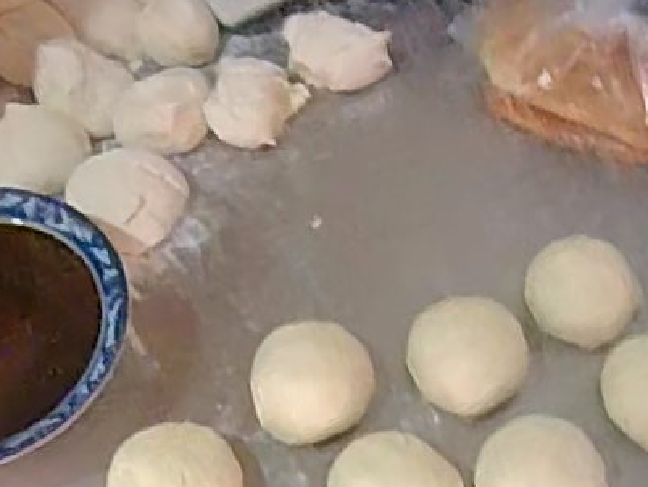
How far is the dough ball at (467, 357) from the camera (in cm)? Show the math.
Endpoints: (405, 357), (530, 357)
Physical size ≈ 7.2 cm
Size in the image = 530 − 405 = 125 px
Focal length ≈ 900 px
Depth = focal length × physical size ÷ size in the image = 900 × 7.2 ÷ 125 = 51.8 cm
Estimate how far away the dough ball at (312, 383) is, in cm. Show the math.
Endpoints: (249, 383), (376, 383)
Physical size ≈ 7.2 cm
Size in the image = 376 − 249 = 127 px
Depth = focal length × physical size ÷ size in the image = 900 × 7.2 ÷ 127 = 51.0 cm
